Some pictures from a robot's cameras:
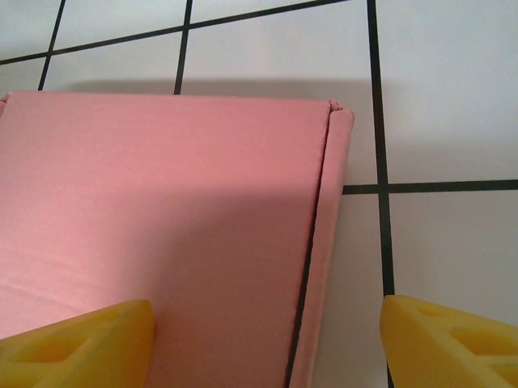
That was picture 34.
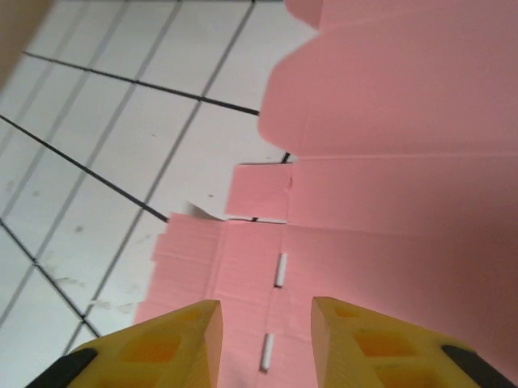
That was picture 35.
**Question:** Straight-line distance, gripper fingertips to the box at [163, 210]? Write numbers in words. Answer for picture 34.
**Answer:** five centimetres

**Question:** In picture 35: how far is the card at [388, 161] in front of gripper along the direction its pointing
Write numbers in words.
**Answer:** ten centimetres

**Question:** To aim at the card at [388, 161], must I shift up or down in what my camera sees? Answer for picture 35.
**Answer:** up

